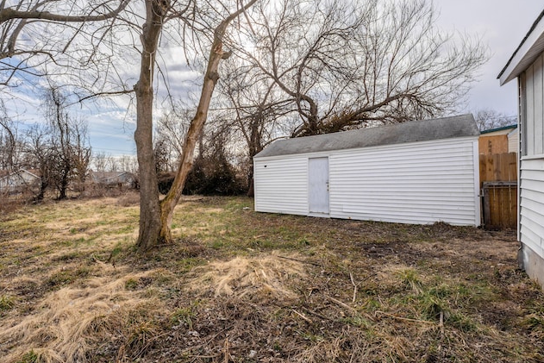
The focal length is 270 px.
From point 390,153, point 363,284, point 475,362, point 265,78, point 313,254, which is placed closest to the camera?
point 475,362

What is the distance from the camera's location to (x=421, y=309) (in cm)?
244

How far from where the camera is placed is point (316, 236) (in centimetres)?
577

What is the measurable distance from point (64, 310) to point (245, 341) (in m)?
1.82

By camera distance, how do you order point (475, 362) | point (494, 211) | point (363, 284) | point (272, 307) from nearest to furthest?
point (475, 362) → point (272, 307) → point (363, 284) → point (494, 211)

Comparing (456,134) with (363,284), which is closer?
(363,284)

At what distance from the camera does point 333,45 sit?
10283 millimetres

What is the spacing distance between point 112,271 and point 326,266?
3.05 meters

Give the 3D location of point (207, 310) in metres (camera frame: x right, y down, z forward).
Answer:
(-0.63, 1.26, 2.58)

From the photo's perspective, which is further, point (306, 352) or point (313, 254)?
point (313, 254)

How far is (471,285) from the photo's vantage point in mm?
3048

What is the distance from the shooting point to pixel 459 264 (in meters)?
3.81

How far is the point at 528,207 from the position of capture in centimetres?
303

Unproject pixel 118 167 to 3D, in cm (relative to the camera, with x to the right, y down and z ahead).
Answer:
(-1529, -138, 2635)

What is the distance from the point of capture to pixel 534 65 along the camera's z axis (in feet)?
9.27

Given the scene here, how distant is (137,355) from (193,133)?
3688 millimetres

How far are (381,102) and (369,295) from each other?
1124cm

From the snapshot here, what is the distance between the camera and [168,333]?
2205 mm

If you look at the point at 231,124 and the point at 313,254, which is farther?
the point at 231,124

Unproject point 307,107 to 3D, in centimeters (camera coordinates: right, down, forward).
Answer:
(179, -376, 1343)

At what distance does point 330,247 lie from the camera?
4837mm

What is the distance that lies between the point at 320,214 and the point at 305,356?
21.8 feet

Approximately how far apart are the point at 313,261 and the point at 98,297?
8.97 ft
